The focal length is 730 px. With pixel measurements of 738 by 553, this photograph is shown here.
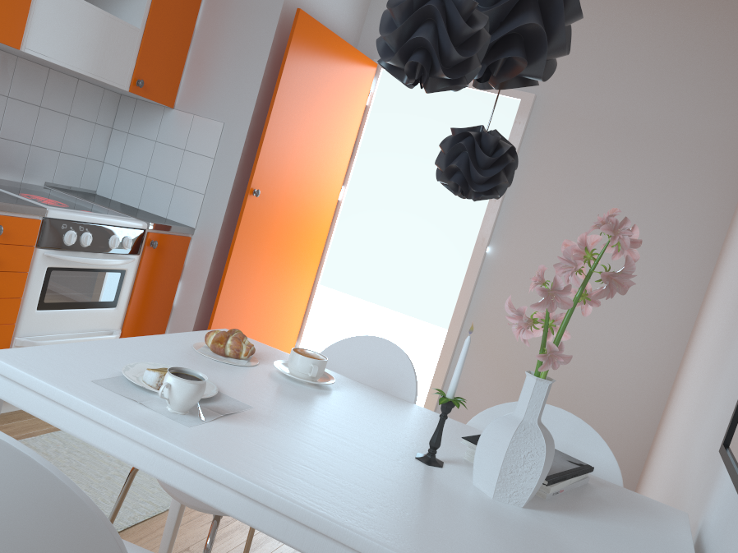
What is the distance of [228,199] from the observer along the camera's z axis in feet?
11.9

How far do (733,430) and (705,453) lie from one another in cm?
38

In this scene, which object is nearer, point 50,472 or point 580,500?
point 50,472

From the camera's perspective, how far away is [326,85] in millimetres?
3863

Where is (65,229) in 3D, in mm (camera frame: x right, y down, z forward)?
(-1206, -186, 2866)

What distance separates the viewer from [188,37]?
367cm

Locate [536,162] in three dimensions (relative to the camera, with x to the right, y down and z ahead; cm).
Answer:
(91, -62, 399)

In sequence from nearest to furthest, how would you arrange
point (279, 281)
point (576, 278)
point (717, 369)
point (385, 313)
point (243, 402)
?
1. point (576, 278)
2. point (243, 402)
3. point (717, 369)
4. point (279, 281)
5. point (385, 313)

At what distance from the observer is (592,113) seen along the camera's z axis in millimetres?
3891

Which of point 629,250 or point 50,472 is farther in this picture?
point 629,250

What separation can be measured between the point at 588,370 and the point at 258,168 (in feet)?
6.60

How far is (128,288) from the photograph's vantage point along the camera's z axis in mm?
3344

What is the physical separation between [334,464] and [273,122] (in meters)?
2.55

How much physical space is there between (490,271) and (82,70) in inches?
90.6

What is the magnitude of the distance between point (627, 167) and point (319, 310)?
11.3m

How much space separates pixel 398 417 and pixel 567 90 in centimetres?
278

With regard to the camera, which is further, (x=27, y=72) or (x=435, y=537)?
(x=27, y=72)

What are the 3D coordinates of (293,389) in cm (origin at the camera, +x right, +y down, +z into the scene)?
(-17, 26, 168)

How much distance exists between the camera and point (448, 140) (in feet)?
5.07

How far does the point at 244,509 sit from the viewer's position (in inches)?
44.0

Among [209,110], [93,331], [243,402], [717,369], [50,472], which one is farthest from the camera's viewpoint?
[209,110]

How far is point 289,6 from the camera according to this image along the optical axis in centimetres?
358

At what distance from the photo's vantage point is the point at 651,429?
12.3ft
